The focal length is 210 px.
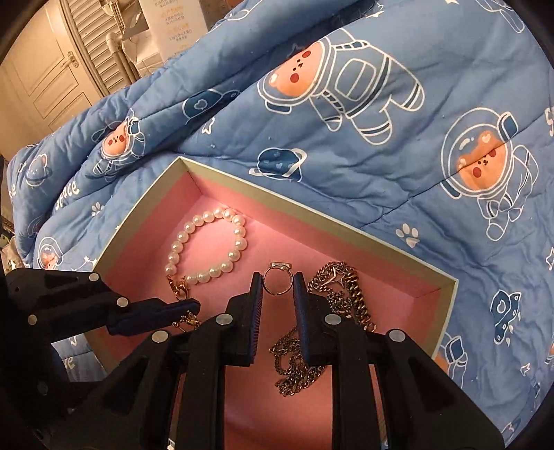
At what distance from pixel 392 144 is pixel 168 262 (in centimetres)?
18.5

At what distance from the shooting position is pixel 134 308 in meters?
0.092

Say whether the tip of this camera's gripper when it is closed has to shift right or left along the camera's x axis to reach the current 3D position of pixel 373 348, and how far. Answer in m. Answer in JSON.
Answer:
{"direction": "right", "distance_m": 0.035}

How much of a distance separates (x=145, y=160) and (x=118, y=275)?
0.455 ft

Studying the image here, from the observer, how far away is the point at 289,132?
0.148m

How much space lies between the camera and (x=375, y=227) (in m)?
0.150

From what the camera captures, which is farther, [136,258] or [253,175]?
[253,175]

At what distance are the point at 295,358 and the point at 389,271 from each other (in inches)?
3.06

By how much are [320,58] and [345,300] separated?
0.511 feet

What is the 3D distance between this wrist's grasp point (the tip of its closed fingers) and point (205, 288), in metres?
0.054

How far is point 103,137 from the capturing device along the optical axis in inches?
6.94

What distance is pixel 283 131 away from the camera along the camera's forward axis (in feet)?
0.489

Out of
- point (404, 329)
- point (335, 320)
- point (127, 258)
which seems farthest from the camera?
point (127, 258)

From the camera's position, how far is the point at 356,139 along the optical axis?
0.127m

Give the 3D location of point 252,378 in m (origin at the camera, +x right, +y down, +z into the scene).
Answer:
(-0.015, 0.099, 0.109)

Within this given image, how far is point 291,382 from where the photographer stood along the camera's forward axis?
0.105 meters

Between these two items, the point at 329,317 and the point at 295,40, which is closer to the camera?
the point at 329,317

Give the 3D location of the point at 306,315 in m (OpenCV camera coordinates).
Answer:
(0.013, 0.039, 0.083)

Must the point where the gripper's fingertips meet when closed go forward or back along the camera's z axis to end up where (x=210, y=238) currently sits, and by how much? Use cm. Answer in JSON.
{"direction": "forward", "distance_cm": 3.0}

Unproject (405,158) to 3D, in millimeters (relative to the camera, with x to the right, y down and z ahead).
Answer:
(87, -44, 120)

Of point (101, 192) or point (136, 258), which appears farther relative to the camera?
point (101, 192)

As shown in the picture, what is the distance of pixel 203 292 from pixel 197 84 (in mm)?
169

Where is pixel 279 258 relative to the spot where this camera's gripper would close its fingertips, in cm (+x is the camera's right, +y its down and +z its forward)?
(0.1, -1.3, 1.7)

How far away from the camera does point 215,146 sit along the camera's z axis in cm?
18.7

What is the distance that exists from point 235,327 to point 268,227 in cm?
9.0

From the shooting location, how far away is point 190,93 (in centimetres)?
15.0

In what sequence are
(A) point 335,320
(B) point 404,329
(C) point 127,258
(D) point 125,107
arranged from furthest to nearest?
(D) point 125,107, (C) point 127,258, (B) point 404,329, (A) point 335,320
